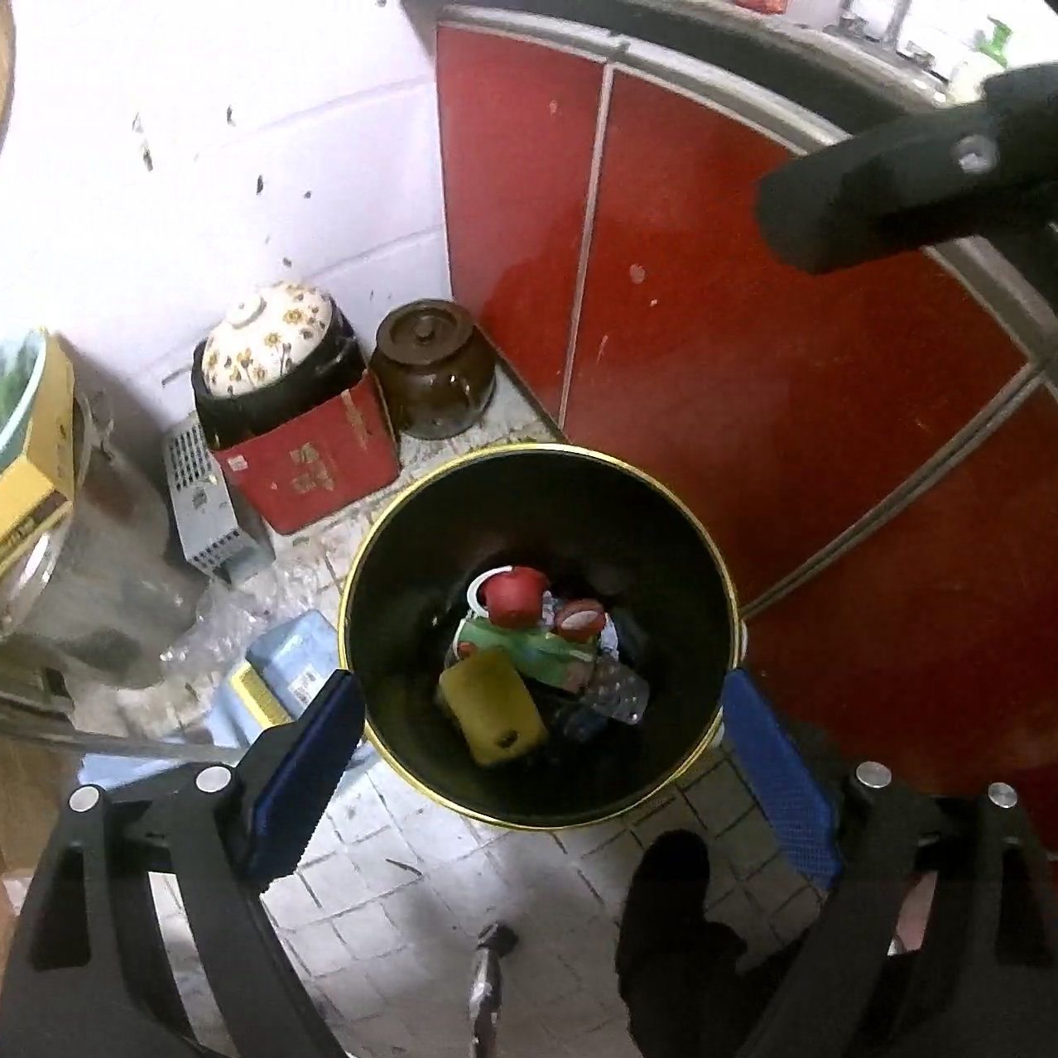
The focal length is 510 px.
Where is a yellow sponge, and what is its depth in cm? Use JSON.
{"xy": [483, 689], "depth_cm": 40.9}
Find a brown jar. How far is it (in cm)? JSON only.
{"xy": [433, 360], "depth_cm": 74.9}
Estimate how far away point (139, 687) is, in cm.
68.5
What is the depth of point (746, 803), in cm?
68.2
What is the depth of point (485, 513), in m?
0.40
